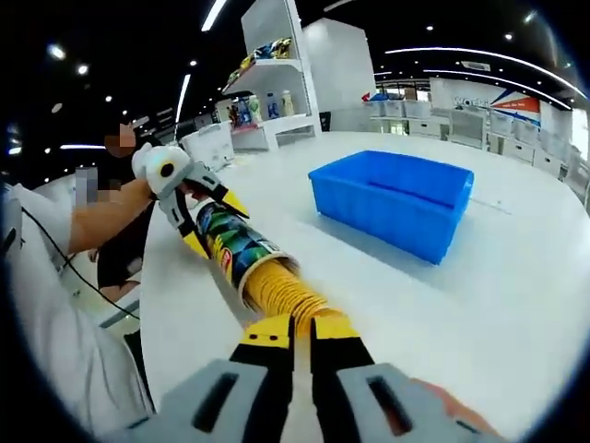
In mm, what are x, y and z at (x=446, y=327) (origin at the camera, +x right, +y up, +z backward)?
(130, -97, -124)

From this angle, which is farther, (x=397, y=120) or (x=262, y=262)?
(x=397, y=120)

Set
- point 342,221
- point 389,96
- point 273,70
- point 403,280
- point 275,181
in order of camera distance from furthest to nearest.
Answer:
1. point 389,96
2. point 273,70
3. point 275,181
4. point 342,221
5. point 403,280

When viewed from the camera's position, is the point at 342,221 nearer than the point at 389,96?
Yes

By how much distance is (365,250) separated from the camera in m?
0.238

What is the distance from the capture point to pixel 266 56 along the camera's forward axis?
2.629ft

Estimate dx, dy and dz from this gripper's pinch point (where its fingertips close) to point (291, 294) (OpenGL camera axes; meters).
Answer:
(-0.021, 0.001, -0.010)

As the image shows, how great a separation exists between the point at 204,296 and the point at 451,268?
307 millimetres

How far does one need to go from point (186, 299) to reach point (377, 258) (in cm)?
25.5

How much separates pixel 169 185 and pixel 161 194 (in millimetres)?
18

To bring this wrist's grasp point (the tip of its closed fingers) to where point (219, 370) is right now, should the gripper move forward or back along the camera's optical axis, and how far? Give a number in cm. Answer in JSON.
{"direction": "back", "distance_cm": 8.1}

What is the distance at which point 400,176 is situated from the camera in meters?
0.328

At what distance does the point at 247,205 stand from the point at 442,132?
2.232 metres

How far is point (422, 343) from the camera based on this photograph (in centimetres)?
12.0

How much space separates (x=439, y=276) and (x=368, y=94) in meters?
2.840

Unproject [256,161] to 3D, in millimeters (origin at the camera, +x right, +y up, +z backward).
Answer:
(-218, 276, -836)

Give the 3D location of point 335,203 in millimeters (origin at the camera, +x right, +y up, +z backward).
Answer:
(45, 27, -285)

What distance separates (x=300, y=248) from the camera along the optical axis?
0.876 ft

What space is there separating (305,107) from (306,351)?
47.74 inches

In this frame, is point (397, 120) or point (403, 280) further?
point (397, 120)

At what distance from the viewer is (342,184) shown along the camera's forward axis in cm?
24.6

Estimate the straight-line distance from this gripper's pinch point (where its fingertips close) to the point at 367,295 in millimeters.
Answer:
78

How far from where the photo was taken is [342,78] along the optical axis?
2214mm

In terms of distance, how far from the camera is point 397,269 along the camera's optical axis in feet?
0.657

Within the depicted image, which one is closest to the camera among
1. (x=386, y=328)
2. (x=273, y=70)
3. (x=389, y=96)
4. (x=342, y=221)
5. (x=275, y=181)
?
(x=386, y=328)

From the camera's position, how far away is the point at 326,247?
0.258 m

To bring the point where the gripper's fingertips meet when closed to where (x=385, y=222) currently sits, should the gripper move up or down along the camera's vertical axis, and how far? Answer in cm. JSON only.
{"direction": "up", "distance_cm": 5.4}
